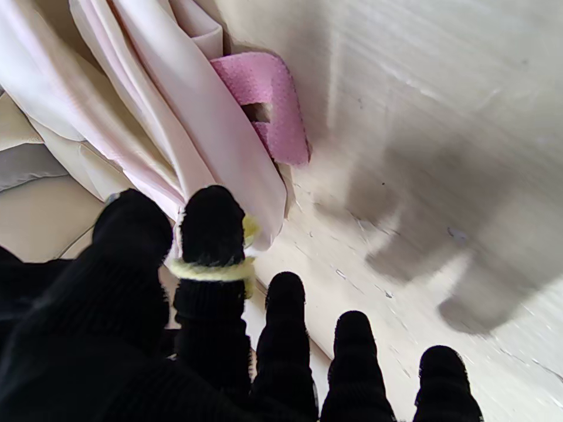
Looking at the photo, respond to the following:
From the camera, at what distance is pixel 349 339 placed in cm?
12.3

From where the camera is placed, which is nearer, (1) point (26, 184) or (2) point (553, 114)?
(2) point (553, 114)

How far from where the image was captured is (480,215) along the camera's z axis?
0.328ft

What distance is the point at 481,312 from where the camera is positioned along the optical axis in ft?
0.422

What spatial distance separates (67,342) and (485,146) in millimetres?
104

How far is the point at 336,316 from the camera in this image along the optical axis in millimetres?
320

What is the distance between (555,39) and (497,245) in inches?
2.52

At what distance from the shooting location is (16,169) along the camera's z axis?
632 millimetres

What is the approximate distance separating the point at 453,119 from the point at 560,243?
45mm

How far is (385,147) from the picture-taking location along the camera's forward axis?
0.380ft

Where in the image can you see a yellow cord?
(211,270)

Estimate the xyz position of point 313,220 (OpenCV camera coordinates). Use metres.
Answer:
(0.021, 0.006, 0.208)

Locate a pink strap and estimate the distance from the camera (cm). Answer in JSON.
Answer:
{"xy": [274, 103], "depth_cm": 14.9}

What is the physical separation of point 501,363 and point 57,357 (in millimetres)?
169

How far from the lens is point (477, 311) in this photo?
0.131 meters

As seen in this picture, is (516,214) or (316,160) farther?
(316,160)

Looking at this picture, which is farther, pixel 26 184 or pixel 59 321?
pixel 26 184

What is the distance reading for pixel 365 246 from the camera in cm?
17.5

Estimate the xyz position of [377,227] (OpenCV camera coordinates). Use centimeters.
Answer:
(4.7, 0.8, 15.3)
